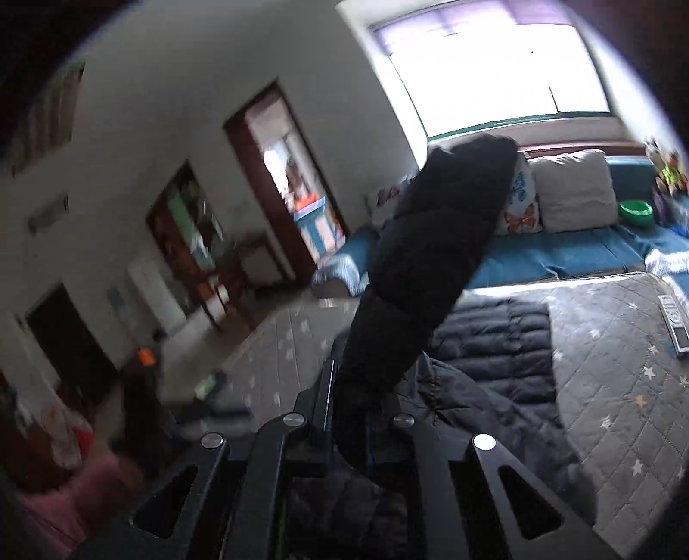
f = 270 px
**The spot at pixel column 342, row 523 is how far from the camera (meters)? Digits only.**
0.25

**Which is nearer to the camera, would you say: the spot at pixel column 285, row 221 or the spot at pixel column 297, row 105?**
spot at pixel column 297, row 105

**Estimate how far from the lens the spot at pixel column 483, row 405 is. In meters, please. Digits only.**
0.29

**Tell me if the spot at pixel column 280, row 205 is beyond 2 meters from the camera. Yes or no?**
yes

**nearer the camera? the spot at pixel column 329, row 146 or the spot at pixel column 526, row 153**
spot at pixel column 526, row 153

